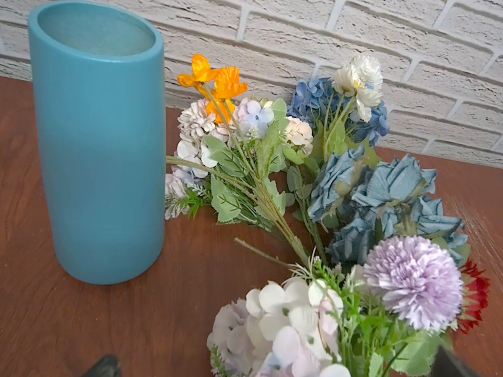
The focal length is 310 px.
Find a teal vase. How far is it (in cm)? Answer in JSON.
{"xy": [110, 203], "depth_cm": 23.9}
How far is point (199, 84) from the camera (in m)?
0.376
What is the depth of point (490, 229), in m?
0.551
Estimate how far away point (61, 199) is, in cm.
23.5
